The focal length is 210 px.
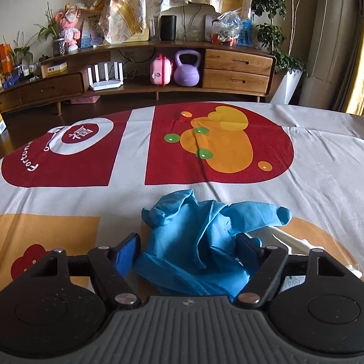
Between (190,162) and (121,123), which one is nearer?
(190,162)

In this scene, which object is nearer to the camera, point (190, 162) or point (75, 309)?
point (75, 309)

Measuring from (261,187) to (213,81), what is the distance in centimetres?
134.6

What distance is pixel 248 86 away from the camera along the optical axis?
1381mm

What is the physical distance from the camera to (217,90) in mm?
1399

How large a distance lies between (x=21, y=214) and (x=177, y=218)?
0.572 ft

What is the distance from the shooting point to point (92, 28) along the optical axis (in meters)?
1.200

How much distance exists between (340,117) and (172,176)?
0.485 meters

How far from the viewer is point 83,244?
0.531ft

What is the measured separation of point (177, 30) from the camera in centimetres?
135.3

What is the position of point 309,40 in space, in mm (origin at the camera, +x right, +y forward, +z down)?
(1056, 1211, -1204)

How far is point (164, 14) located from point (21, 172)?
159.5 cm

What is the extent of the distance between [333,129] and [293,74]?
51.58 inches

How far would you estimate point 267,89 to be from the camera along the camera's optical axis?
140.1cm

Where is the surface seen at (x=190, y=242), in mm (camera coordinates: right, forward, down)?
(6, 136, 40)

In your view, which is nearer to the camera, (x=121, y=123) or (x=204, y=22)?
(x=121, y=123)

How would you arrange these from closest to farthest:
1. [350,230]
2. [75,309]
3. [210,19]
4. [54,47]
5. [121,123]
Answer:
[75,309], [350,230], [121,123], [54,47], [210,19]

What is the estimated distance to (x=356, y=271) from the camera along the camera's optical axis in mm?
137

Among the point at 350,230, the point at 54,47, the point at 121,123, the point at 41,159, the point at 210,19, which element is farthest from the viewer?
the point at 210,19

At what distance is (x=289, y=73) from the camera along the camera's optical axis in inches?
50.58

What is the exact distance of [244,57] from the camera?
48.26 inches

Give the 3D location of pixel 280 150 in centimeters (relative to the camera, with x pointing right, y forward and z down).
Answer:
(14.1, 27.6, -4.6)

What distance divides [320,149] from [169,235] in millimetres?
294
